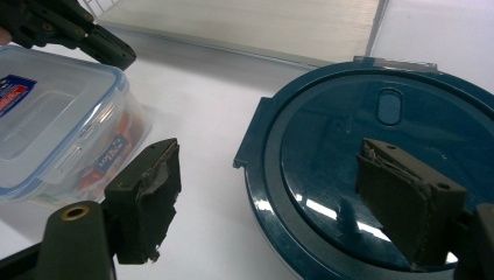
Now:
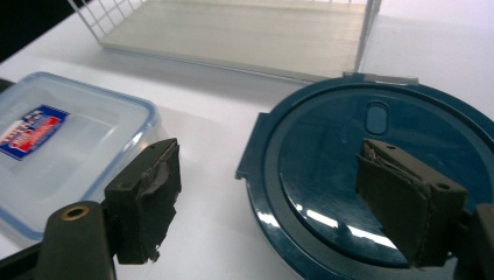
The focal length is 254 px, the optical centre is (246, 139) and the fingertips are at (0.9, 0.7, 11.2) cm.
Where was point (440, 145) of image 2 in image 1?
[459, 138]
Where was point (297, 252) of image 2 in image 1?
[297, 249]
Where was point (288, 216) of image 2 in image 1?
[288, 210]
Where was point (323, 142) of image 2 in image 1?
[328, 132]
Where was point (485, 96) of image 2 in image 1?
out of view
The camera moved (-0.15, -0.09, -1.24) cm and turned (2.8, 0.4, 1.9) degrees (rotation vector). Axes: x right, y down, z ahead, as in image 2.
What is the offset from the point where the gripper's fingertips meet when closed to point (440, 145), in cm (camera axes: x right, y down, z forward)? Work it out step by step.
In image 1: (459, 138)
Lens distortion: small
Corrected for the turn = (459, 138) rotated by (-2.8, -0.4, -1.9) degrees = (456, 143)
Parallax in x = 456 - 440 = 16 px
Pixels from centre = 456 - 246 = 210 px
Depth = (focal length × move right - pixels from centre × move ahead) / parallax = (254 × (-0.15) - 210 × (-1.24)) / 16 = (-38.1 - (-260.4)) / 16 = 222.3 / 16 = 13.9 cm
Right of the camera ≈ 10.8 cm
Down from the camera ≈ 0.3 cm
From the fingertips = (right, down, depth) - fingertips = (10.8, 0.3, 13.9) - (0.9, 0.7, 11.2) = (9.9, -0.4, 2.7) cm
Between the fingers? no
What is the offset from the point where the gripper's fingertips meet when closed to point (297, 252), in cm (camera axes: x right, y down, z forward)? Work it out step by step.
In image 1: (297, 249)
Lens distortion: small
Corrected for the turn = (297, 249) rotated by (-2.8, -0.4, -1.9) degrees = (300, 262)
Parallax in y = 262 - 252 = 10 px
Pixels from centre = 262 - 139 = 123 px
Depth = (focal length × move down - pixels from centre × move ahead) / parallax = (254 × (-0.09) - 123 × (-1.24)) / 10 = (-22.86 - (-152.52)) / 10 = 129.66 / 10 = 13.0 cm
Right of the camera = (x - centre x) × depth / focal length = (297 - 246) × 13.0 / 254 = 2.6 cm
Down from the camera = (y - centre y) × depth / focal length = (252 - 139) × 13.0 / 254 = 5.8 cm
From the fingertips = (right, down, depth) - fingertips = (2.6, 5.8, 13.0) - (0.9, 0.7, 11.2) = (1.7, 5.1, 1.8) cm
Between the fingers? no
